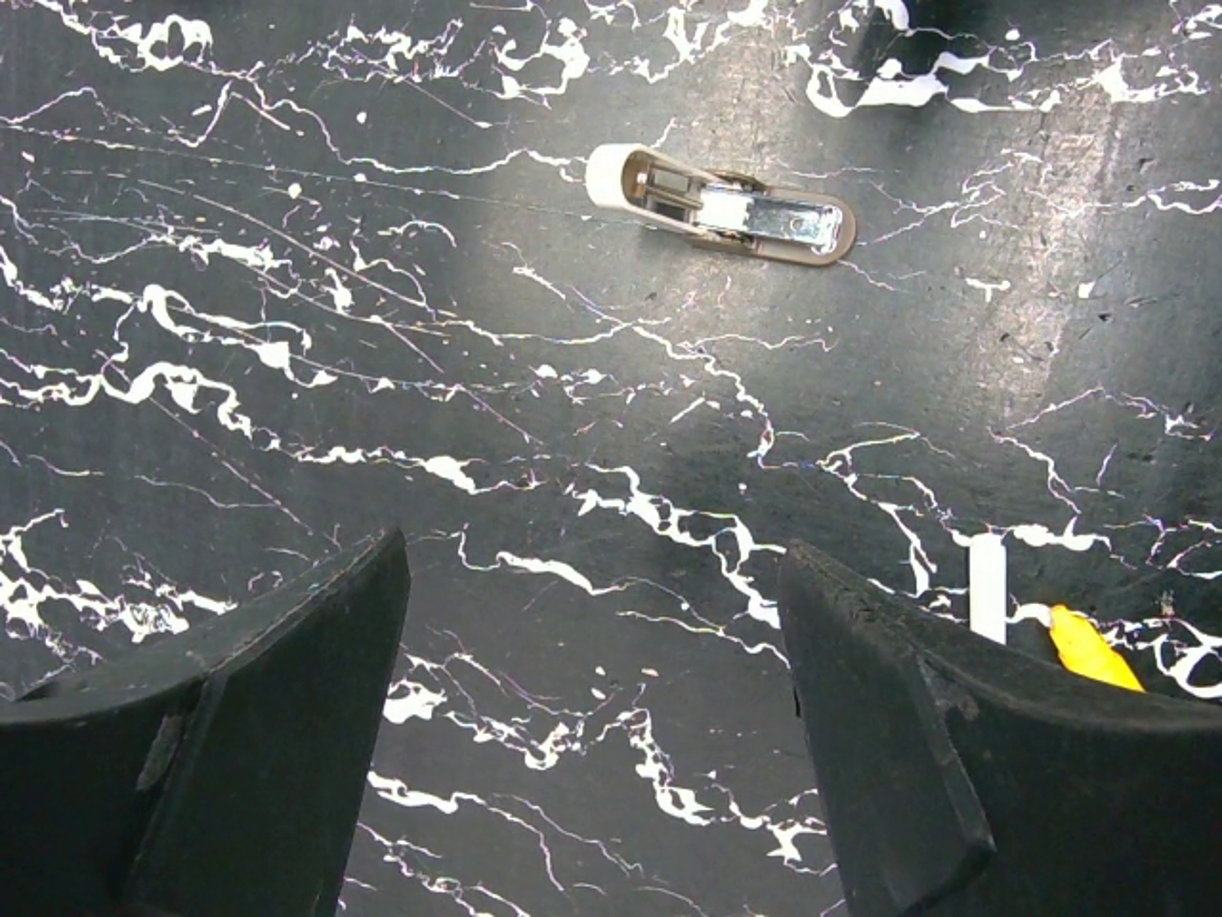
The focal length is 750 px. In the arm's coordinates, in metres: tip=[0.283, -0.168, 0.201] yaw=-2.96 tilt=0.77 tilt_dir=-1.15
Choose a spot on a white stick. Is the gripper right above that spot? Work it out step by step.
White stick: at (986, 583)
Spot straight below the gripper: (691, 451)
Error right in the image: about 0.122 m
Error up in the image: about -0.050 m
Image right, in the arm's axes = (cos(yaw), sin(yaw)) = (cos(-2.96), sin(-2.96)) = (-0.984, -0.181)
Image up, in the arm's axes = (-sin(yaw), cos(yaw)) = (0.181, -0.984)
Move = error right * image right + error up * image up = 0.122 * (-0.984, -0.181) + (-0.050) * (0.181, -0.984) = (-0.129, 0.027) m
New position = tip + move = (0.283, -0.168) + (-0.129, 0.027) = (0.154, -0.141) m
Length of the move = sqrt((-0.129)^2 + 0.027^2) = 0.132 m
Lined up (within 0.02 m)? 0.132 >= 0.02, so no
